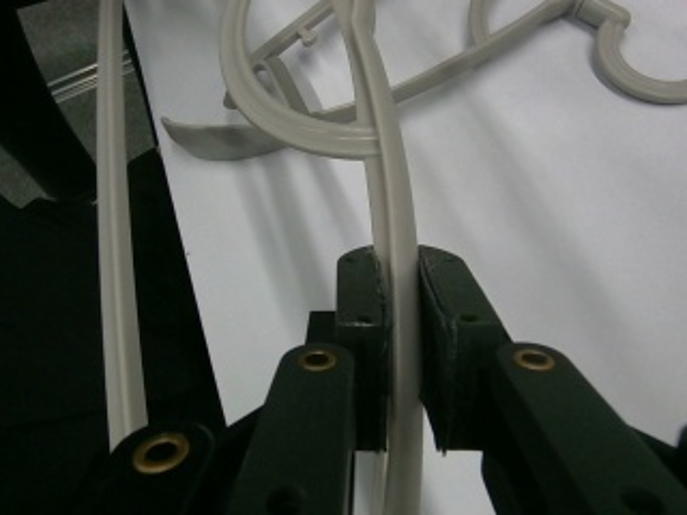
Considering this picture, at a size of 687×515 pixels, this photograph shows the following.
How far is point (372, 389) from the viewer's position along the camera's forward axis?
0.251 feet

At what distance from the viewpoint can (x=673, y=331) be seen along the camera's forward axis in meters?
0.172

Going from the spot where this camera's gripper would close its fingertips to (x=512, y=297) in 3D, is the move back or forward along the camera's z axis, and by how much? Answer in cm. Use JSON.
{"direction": "forward", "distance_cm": 7.6}

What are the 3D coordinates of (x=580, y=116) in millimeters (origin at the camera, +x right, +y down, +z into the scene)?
(113, -67, 219)

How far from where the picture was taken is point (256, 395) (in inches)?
7.44

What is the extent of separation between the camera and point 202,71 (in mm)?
275

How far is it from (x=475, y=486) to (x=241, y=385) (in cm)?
9.7

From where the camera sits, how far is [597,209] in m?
0.198

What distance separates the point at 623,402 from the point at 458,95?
15.9 centimetres

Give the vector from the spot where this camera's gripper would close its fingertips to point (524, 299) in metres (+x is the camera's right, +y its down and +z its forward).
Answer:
(0.062, 0.011, 0.075)

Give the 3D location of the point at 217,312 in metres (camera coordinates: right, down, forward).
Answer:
(-0.055, 0.024, 0.208)

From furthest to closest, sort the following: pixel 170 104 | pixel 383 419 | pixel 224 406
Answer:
pixel 170 104
pixel 224 406
pixel 383 419

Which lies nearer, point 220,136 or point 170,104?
point 220,136

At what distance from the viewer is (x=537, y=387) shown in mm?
62

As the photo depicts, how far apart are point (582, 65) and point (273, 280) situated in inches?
7.36

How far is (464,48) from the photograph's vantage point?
249mm

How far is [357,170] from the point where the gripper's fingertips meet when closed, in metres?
0.125

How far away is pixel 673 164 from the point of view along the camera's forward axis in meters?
0.200

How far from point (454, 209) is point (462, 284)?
130 mm

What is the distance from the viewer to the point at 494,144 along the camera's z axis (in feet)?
0.722

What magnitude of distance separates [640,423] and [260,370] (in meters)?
0.143

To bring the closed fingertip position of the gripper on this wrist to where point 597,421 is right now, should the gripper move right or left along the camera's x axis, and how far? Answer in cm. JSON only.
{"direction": "right", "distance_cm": 1.9}

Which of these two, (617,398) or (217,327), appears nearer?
(617,398)

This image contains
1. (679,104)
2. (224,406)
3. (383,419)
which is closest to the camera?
(383,419)

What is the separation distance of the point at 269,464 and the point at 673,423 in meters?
0.169

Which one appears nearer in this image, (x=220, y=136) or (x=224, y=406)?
(x=224, y=406)

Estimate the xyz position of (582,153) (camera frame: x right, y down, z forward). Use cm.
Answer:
(11.0, -4.8, 21.0)
